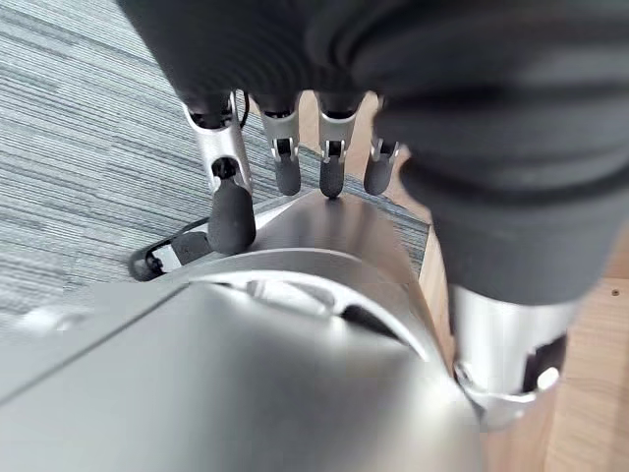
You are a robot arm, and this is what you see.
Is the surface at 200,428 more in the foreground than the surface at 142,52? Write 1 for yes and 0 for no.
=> 1
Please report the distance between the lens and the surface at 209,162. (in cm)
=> 11.1 centimeters
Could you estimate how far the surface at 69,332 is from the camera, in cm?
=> 6.4 centimeters
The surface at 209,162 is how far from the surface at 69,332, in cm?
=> 6.9 centimeters
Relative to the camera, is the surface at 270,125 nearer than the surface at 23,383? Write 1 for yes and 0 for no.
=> 0
